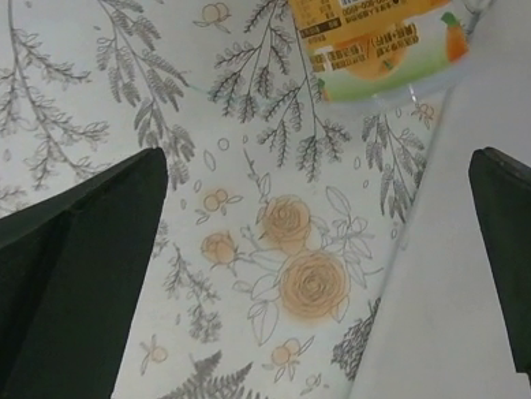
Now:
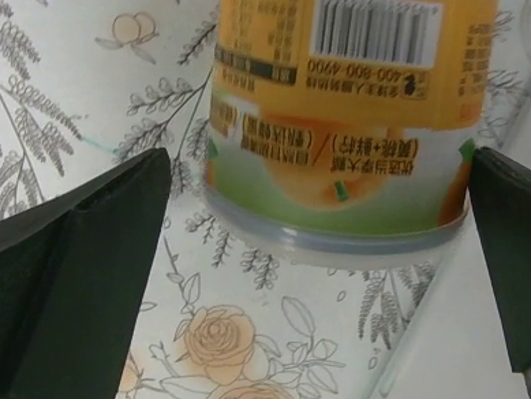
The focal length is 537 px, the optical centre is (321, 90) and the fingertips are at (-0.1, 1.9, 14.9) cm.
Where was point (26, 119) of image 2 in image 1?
[154, 76]
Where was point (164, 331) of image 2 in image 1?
[249, 216]
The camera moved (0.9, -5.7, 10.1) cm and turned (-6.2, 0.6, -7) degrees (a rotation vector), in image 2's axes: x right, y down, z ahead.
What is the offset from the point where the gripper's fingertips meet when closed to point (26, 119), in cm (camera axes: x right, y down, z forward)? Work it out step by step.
In image 1: (154, 76)
Lens distortion: small
Without the rotation = (154, 76) rotated by (6.2, -0.6, 7) degrees = (153, -4)
Disparity in x = 153 - 26 = 127 px
Pixels from centre = 153 - 321 = -168 px
Depth = (focal length * move right - pixels from centre * move ahead) / disparity = (537 * 0.9 - (-168) * 10.1) / 127 = (483.3 - (-1696.8)) / 127 = 2180.1 / 127 = 17.2 cm
Right of the camera: about -9.6 cm
Down from the camera: about 0.9 cm
From the fingertips = (right, down, depth) - fingertips = (-9.6, 0.9, 17.2) - (-0.1, 1.9, 14.9) = (-9.5, -1.0, 2.3) cm
Would the fingertips close on that exact spot? no
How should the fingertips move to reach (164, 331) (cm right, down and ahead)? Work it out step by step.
In image 1: (249, 216)
Lens distortion: small
Without the rotation = (249, 216) rotated by (6.2, -0.6, 7) degrees = (234, 146)
Disparity in y = 146 - 331 = -185 px
Pixels from centre = 146 - 90 = 56 px
Depth = (focal length * move down - pixels from centre * move ahead) / disparity = (537 * (-5.7) - 56 * 10.1) / (-185) = (-3060.9 - 565.6) / (-185) = -3626.5 / (-185) = 19.6 cm
Right of the camera = (x - centre x) * depth / focal length = (164 - 321) * 19.6 / 537 = -5.7 cm
Down from the camera = (y - centre y) * depth / focal length = (331 - 90) * 19.6 / 537 = 8.8 cm
From the fingertips = (right, down, depth) - fingertips = (-5.7, 8.8, 19.6) - (-0.1, 1.9, 14.9) = (-5.6, 6.9, 4.7) cm
Would the fingertips close on that exact spot? no
